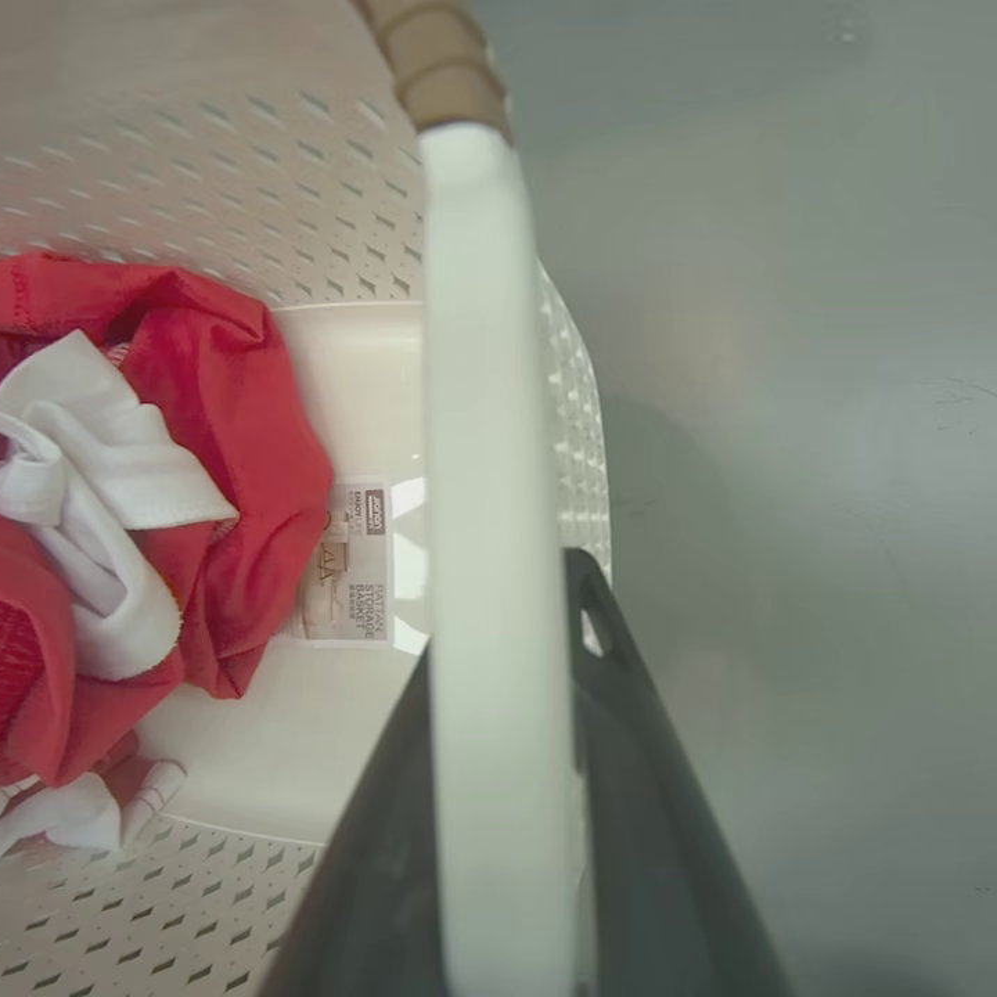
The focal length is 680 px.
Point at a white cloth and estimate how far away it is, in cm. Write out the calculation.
Location: (96, 479)
Edge pixels: (28, 358), (178, 628)
Size in pixels = sqrt((178 - 28)**2 + (628 - 358)**2) = 309 px
Actual size ~ 7.8 cm
Depth = focal length * actual size / size in pixels = 680 * 7.8 / 309 = 17.2 cm
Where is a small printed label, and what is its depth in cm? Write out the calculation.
Location: (342, 611)
Edge pixels: (335, 482), (335, 645)
Size in pixels = 645 - 482 = 163 px
Actual size ~ 5.5 cm
Depth = focal length * actual size / size in pixels = 680 * 5.5 / 163 = 22.9 cm
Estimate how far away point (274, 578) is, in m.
0.209
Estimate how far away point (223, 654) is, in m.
0.211
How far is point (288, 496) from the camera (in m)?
0.207
